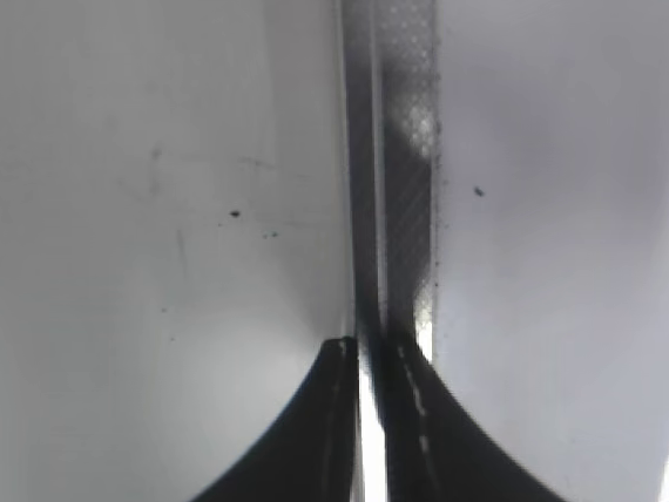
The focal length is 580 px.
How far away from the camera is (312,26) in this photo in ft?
0.331

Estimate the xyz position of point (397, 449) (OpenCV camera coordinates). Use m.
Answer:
(0.011, 0.033, 0.098)

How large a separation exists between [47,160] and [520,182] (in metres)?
0.090

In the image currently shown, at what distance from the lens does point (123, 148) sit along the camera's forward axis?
4.27 inches

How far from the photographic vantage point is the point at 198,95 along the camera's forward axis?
0.105 meters

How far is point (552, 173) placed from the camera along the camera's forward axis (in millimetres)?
112

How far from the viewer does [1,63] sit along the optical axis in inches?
4.01

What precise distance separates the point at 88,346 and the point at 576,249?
0.339ft

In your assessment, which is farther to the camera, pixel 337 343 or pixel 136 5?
pixel 337 343

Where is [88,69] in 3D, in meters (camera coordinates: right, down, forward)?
(-0.043, -0.032, 0.102)

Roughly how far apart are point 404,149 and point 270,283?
1.54 inches

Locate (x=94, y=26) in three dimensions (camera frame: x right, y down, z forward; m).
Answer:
(-0.041, -0.039, 0.099)

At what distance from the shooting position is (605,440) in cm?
13.7

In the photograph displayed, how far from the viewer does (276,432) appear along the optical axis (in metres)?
0.086

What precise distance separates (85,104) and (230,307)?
48 mm

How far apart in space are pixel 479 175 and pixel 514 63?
0.070 feet

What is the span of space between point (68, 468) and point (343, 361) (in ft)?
0.235

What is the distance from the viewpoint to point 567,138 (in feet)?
0.358

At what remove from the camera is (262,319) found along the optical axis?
4.87 inches
